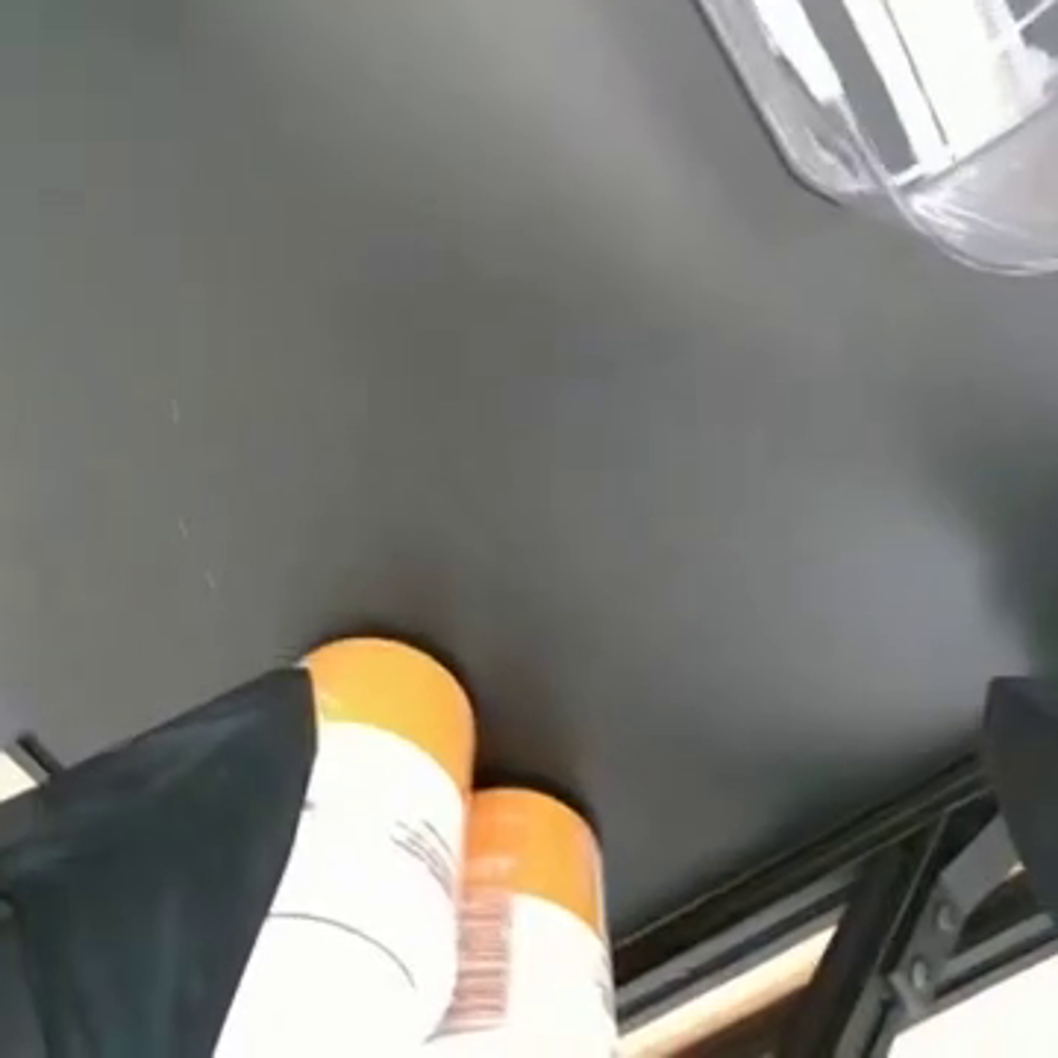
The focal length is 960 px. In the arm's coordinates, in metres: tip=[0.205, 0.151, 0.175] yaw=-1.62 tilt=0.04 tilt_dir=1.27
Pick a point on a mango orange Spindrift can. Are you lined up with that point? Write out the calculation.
Mango orange Spindrift can: pixel (351, 974)
Spot straight below the gripper: (621, 387)
Error right in the picture ≈ -0.056 m
Error up in the picture ≈ -0.100 m
Picture right, in the arm's axes = (cos(yaw), sin(yaw)) = (cos(-1.62), sin(-1.62)) = (-0.049, -0.999)
Picture up, in the arm's axes = (-sin(yaw), cos(yaw)) = (0.999, -0.049)
Move = error right · picture right + error up · picture up = -0.056 · (-0.049, -0.999) + (-0.100) · (0.999, -0.049) = (-0.097, 0.061) m
Goal = tip + move = (0.205, 0.151) + (-0.097, 0.061) = (0.108, 0.212) m
Distance to move = √((-0.097)² + 0.061²) = 0.115 m
Lined up (within 0.02 m)? 0.115 ≥ 0.02, so no
